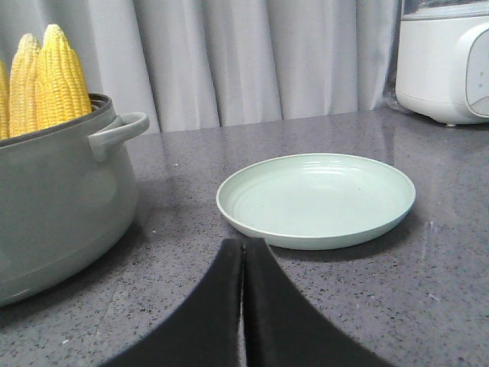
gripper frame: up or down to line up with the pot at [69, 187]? It's down.
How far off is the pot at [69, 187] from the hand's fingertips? Distance is 22.4 centimetres.
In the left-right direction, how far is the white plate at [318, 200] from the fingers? Close to 8.5 centimetres right.
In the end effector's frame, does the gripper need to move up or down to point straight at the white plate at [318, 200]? Go down.
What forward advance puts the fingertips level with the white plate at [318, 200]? Still 27.3 centimetres.
